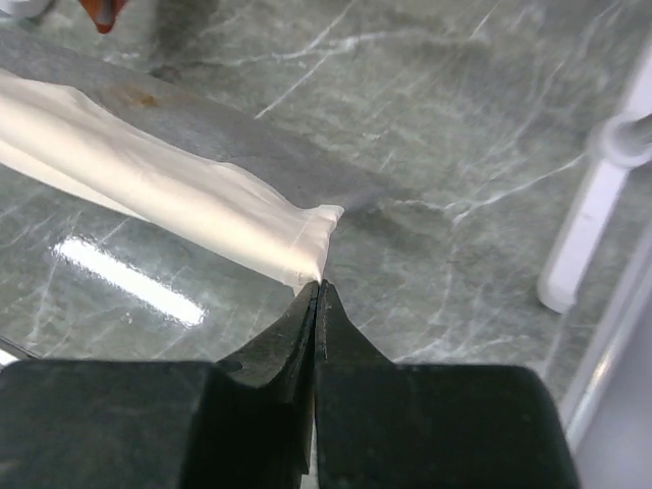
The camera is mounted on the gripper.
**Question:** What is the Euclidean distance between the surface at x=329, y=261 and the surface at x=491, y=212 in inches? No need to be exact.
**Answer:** 7 inches

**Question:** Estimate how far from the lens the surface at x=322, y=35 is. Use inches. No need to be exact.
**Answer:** 17 inches

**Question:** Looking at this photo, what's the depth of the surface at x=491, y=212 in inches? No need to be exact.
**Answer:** 16 inches

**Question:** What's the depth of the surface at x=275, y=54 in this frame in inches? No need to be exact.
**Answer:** 16 inches

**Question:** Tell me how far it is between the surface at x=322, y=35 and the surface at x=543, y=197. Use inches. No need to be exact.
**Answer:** 11 inches

